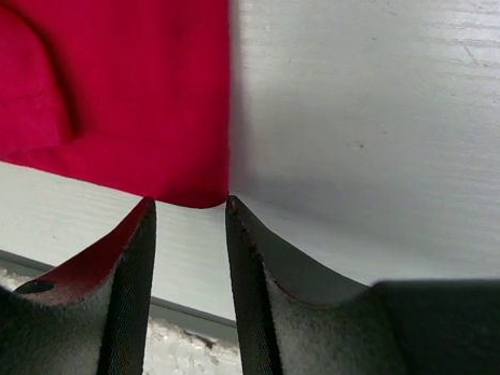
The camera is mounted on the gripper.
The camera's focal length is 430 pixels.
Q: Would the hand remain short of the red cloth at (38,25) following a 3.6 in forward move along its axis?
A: no
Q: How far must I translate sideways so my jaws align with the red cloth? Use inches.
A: 2.2 in left
